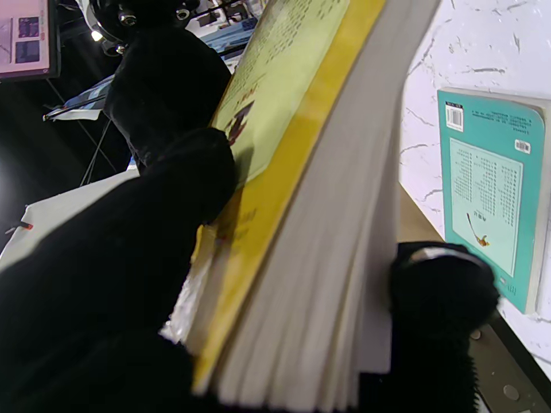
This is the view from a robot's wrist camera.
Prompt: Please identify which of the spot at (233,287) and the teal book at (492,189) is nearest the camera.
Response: The nearer one is the spot at (233,287).

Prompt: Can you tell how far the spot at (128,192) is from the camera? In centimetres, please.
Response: It's 6.9 cm away.

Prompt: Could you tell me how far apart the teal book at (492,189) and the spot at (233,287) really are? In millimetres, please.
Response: I'd say 330 mm.

